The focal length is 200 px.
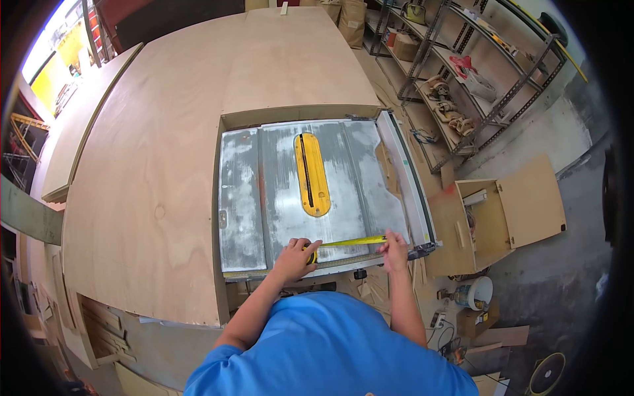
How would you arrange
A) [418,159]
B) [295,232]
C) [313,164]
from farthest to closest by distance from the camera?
[418,159] > [313,164] > [295,232]

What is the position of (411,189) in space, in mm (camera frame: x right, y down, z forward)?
(366, -20, 655)

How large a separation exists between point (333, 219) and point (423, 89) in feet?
5.79

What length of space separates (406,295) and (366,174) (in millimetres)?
460

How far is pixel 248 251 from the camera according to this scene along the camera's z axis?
625mm

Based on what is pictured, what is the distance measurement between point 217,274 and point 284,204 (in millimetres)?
336

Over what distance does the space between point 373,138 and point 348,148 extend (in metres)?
0.13

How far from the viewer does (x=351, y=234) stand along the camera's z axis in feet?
2.18

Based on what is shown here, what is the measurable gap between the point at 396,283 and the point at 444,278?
1.44 m

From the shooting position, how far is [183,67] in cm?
101.1

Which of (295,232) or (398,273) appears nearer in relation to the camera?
(398,273)

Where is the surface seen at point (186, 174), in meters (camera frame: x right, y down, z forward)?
(-0.485, -0.085, 0.700)

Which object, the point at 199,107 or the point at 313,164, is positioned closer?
the point at 313,164

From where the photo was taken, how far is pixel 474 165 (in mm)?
1466

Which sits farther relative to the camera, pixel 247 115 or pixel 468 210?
pixel 468 210

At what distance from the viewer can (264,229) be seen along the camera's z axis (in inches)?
25.97

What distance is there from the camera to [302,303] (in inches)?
16.37

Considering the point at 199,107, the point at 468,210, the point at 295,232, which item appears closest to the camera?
the point at 295,232

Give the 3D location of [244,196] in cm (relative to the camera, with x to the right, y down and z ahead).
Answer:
(-22.3, 0.3, 68.7)

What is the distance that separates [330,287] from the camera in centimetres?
133.4

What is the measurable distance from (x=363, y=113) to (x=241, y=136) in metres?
0.58

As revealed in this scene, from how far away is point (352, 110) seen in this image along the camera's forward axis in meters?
0.90

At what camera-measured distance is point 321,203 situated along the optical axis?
69.7 centimetres
